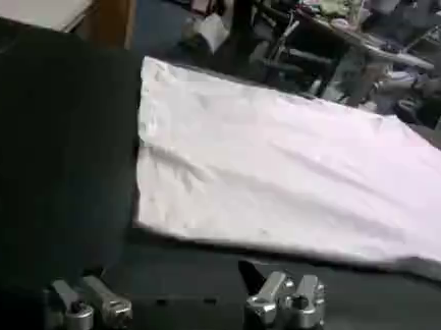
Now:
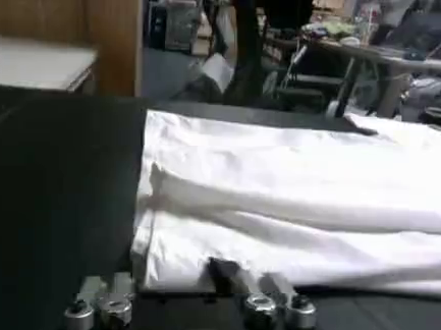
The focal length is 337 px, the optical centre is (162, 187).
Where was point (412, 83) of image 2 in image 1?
[388, 73]
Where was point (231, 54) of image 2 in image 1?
[228, 16]
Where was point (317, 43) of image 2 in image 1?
[309, 19]
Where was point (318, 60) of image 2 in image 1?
[311, 37]
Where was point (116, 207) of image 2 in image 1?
[95, 132]
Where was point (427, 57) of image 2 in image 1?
[402, 51]
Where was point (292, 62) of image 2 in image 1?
[284, 35]
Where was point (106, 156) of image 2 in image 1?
[92, 94]
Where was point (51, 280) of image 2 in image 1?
[46, 170]
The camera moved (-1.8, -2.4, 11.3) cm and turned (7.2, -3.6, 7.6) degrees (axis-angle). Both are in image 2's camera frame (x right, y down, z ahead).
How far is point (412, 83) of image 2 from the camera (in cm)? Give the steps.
Same point in image 1: (388, 73)
Lens distortion: small
With the camera's turn undone = (388, 73) rotated by (-7.2, 3.6, -7.6) degrees = (395, 85)
Parallax in x = 395 - 412 = -17 px
Pixels from centre = 395 - 162 = 233 px
Depth = (focal length · move right - pixels from centre · move ahead) / parallax = (337 · (-1.8) - 233 · 11.3) / (-17) = (-606.6 - 2632.9) / (-17) = -3239.5 / (-17) = 190.6 cm
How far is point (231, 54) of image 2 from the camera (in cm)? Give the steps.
Same point in image 1: (228, 16)
Lens distortion: small
With the camera's turn undone = (228, 16) rotated by (-7.2, 3.6, -7.6) degrees = (226, 56)
Parallax in x = 226 - 231 = -5 px, too small to triangulate
Depth ≈ 339.9 cm
